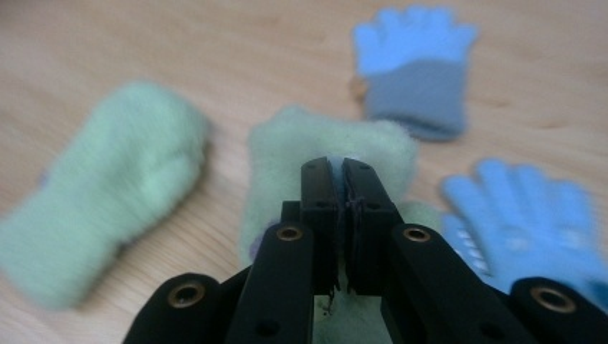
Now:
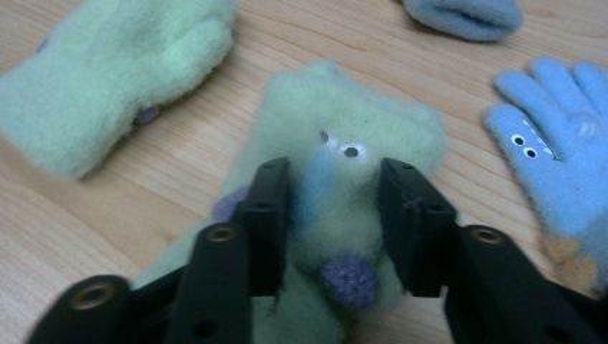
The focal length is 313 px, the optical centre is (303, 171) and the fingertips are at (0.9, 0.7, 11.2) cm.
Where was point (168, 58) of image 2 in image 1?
[146, 192]
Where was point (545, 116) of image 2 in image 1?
[480, 229]
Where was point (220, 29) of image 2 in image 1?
[187, 164]
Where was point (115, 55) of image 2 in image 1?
[101, 194]
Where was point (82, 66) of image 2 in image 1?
[73, 206]
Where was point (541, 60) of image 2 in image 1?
[485, 163]
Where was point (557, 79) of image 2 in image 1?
[497, 184]
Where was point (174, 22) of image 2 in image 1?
[150, 156]
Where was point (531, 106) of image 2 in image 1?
[470, 217]
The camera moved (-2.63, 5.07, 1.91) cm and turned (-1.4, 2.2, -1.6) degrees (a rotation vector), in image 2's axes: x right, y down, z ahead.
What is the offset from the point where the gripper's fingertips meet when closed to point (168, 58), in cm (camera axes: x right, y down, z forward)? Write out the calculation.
Match in image 1: (146, 192)
Lens distortion: small
With the camera's turn undone = (146, 192) rotated by (1.4, -2.2, 1.6) degrees = (130, 180)
Disparity in y = 180 - 58 = 122 px
Pixels from centre = 180 - 171 = 9 px
Depth = (focal length * move down - pixels from centre * move ahead) / disparity = (313 * 5.07 - 9 * 1.91) / 122 = (1586.91 - 17.19) / 122 = 1569.72 / 122 = 12.9 cm
Right of the camera = (x - centre x) * depth / focal length = (168 - 303) * 12.9 / 313 = -5.6 cm
Down from the camera = (y - centre y) * depth / focal length = (58 - 171) * 12.9 / 313 = -4.7 cm
From the fingertips = (right, down, depth) - fingertips = (-5.6, -4.7, 12.9) - (0.9, 0.7, 11.2) = (-6.5, -5.4, 1.7) cm
Is that point where the fingertips would close? no
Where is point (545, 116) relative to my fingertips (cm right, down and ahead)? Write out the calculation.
Match in image 1: (480, 229)
Lens distortion: small
With the camera's turn undone = (480, 229) rotated by (1.4, -2.2, 1.6) degrees = (462, 225)
Disparity in y = 225 - 116 = 109 px
Pixels from centre = 225 - 171 = 54 px
Depth = (focal length * move down - pixels from centre * move ahead) / disparity = (313 * 5.07 - 54 * 1.91) / 109 = (1586.91 - 103.14) / 109 = 1483.77 / 109 = 13.6 cm
Right of the camera = (x - centre x) * depth / focal length = (545 - 303) * 13.6 / 313 = 10.5 cm
Down from the camera = (y - centre y) * depth / focal length = (116 - 171) * 13.6 / 313 = -2.4 cm
From the fingertips = (right, down, depth) - fingertips = (10.5, -2.4, 13.6) - (0.9, 0.7, 11.2) = (9.6, -3.1, 2.4) cm
Is that point where the fingertips would close? no
